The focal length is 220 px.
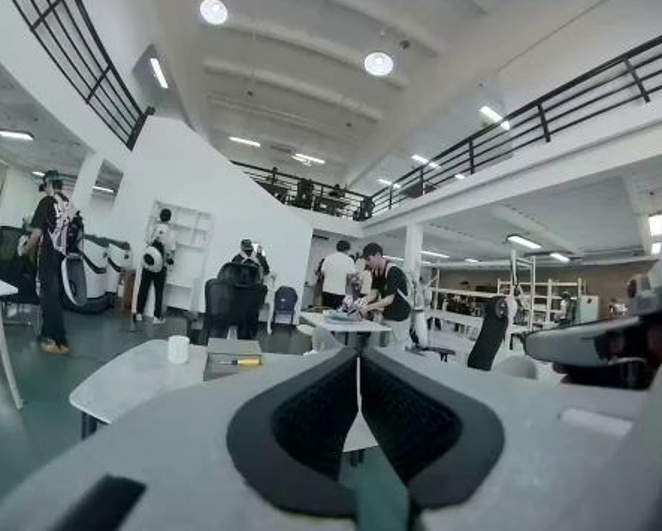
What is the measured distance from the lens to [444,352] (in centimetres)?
178.2

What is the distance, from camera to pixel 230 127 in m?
7.275

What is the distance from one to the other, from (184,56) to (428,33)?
223.47 inches

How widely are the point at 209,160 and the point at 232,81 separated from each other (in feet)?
11.931

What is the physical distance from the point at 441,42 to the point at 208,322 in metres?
6.432

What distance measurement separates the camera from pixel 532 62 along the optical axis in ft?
5.606

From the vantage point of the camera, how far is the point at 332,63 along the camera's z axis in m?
4.444

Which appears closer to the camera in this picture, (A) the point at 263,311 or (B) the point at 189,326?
(B) the point at 189,326

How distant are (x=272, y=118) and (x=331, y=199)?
365.5cm

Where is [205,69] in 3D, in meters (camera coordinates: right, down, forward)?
(-3.720, -5.310, 4.601)

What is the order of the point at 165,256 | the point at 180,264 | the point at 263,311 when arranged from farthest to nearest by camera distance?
1. the point at 263,311
2. the point at 180,264
3. the point at 165,256

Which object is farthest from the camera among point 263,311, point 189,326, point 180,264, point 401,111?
point 401,111

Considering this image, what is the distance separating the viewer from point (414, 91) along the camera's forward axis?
4.546 m

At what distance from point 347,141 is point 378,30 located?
14.322 ft

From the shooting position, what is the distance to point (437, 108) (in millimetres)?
4035

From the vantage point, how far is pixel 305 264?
4562 millimetres

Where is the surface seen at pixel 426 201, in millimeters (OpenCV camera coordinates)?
(1754, -1172, 3795)

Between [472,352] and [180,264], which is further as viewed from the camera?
[180,264]

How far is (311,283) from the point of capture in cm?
700.5

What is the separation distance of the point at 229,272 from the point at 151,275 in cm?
228.7

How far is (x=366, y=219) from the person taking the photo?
6.837 m

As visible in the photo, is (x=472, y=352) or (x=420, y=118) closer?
(x=472, y=352)

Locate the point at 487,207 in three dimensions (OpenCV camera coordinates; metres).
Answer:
(2.285, -0.818, 2.752)
